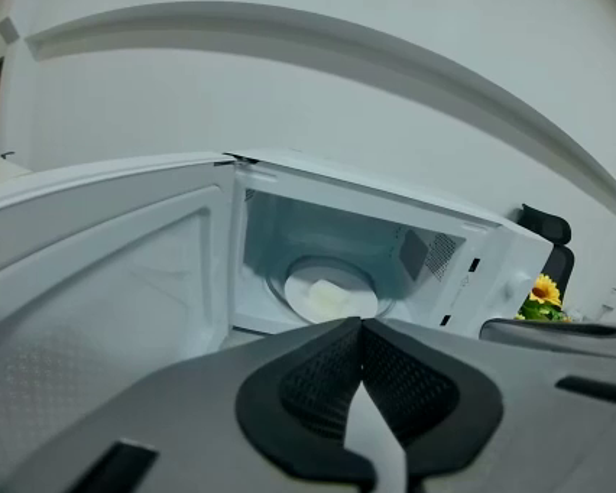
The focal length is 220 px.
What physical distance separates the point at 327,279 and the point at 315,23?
84.9cm

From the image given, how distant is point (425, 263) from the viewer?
0.328 metres

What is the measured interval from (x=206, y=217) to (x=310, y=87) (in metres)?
0.783

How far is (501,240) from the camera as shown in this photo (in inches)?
8.28

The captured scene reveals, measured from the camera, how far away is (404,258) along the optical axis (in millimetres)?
416

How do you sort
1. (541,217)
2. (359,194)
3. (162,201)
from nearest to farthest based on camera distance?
(162,201), (359,194), (541,217)

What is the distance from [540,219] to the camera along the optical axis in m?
0.709

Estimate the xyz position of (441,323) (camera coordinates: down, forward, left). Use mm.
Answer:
(128, 295, -201)

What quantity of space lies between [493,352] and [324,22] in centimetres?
93.0

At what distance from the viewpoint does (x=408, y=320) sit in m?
0.340

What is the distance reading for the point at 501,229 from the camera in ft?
0.693

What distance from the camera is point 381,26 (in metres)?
0.477

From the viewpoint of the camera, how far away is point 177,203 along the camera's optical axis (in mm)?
147

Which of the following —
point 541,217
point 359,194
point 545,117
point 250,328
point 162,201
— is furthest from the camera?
point 541,217

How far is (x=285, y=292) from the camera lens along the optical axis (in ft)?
1.108

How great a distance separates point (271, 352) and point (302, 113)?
0.869 metres

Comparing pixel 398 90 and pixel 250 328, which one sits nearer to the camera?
pixel 250 328

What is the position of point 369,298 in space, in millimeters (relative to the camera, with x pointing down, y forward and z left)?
(89, 354, -99)

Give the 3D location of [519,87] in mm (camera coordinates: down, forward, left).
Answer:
(-622, 458, -814)

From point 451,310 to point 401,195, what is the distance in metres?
0.206

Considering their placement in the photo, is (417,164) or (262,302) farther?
(417,164)

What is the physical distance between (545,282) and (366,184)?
0.447 meters

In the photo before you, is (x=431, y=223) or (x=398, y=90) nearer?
(x=431, y=223)
